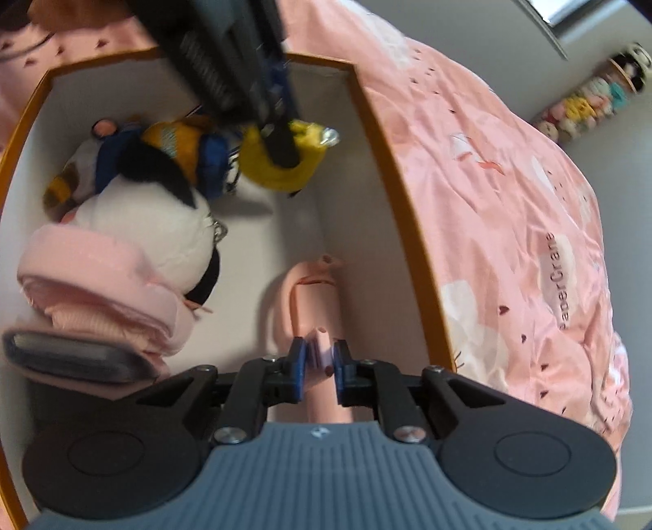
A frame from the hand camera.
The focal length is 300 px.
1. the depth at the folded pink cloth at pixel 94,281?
about 8.6 centimeters
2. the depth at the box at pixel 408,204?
about 14.9 centimeters
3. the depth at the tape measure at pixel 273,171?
about 17.6 centimeters
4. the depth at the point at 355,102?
about 18.2 centimeters
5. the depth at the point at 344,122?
about 19.7 centimeters
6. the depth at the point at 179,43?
about 5.9 centimeters
